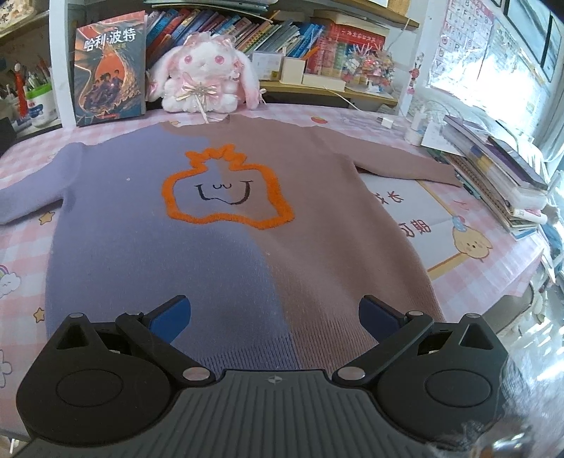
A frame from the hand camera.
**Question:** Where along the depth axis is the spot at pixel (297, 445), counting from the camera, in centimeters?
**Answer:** The camera is 3.6 centimeters from the spot at pixel (297, 445).

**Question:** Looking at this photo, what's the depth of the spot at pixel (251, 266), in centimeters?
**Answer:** That's 20.0 centimeters.

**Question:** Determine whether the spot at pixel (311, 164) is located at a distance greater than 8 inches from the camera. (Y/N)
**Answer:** Y

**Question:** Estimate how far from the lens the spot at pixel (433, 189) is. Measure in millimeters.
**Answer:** I'd say 396 millimeters.

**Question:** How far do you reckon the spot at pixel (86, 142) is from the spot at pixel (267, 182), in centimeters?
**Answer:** About 35.1 centimeters.

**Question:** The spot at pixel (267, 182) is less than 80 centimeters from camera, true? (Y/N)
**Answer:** Y

